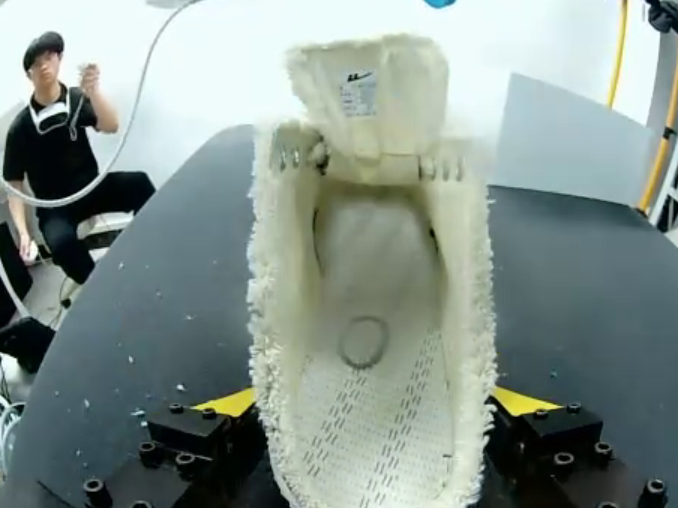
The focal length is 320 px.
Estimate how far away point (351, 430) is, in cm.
10.8
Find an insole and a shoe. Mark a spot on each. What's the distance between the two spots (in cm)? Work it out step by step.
Insole: at (371, 409), depth: about 11.7 cm
Shoe: at (371, 298), depth: about 16.8 cm
Offset in the image plane: about 4.1 cm
Depth offset = 16.8 - 11.7 = 5.1 cm
Straight-line distance = sqrt(offset in the image plane^2 + depth offset^2) = sqrt(4.1^2 + 5.1^2) = 6.5 cm
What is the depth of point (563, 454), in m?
0.061
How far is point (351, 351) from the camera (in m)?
0.142
